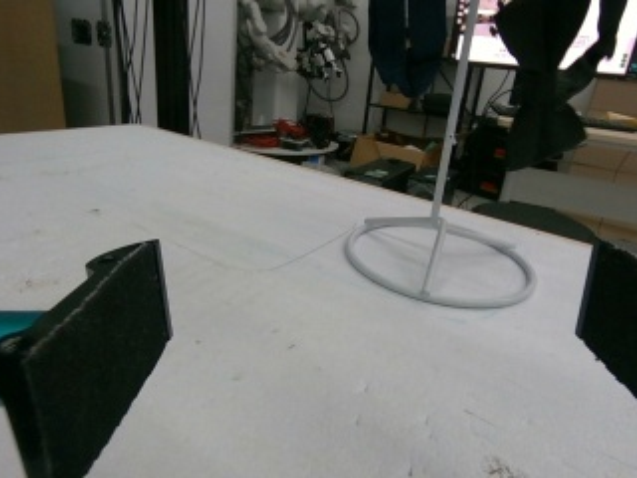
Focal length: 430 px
Q1. Work out how far the surface at (x=570, y=441) is from the camera's viewpoint.
(A) 0.2 ft
(B) 0.6 ft
(C) 1.0 ft
(D) 0.3 ft
A1. (B)

Q2. Can you tell if the surface at (x=588, y=168) is closer to the camera than the surface at (x=351, y=146)?
(A) Yes
(B) No
A2. (A)

Q3. the depth at the surface at (x=303, y=323)?
(A) 0.1 ft
(B) 0.4 ft
(C) 0.2 ft
(D) 0.8 ft
A3. (D)

Q4. Range to the surface at (x=522, y=295)?
(A) 0.9 ft
(B) 0.5 ft
A4. (A)

